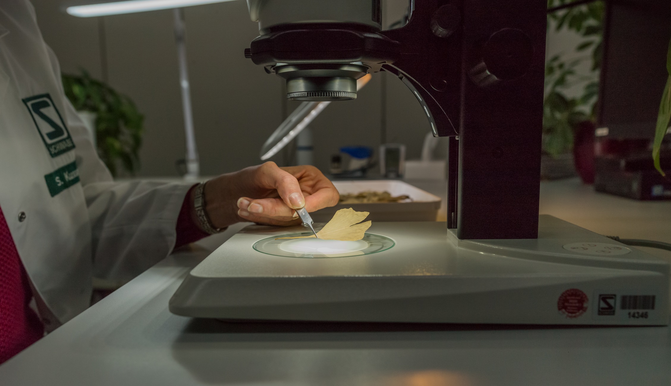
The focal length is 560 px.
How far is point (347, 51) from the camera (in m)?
0.399
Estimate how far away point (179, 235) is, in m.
0.606
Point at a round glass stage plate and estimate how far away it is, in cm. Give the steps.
Position in the image: (321, 246)
Edge pixels: (253, 247), (394, 244)
Size in pixels = √((394 - 253)² + (247 - 244)²) = 141 px
Actual size ≈ 11.1 cm
Depth = focal length × actual size / size in pixels = 560 × 11.1 / 141 = 44.1 cm
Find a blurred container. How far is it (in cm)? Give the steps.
Position in the image: (385, 209)
Edge pixels: (310, 213), (440, 202)
Size in pixels = √((440 - 310)² + (213 - 202)²) = 130 px
Actual size ≈ 15.7 cm
Depth = focal length × actual size / size in pixels = 560 × 15.7 / 130 = 67.6 cm
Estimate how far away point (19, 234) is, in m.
0.567
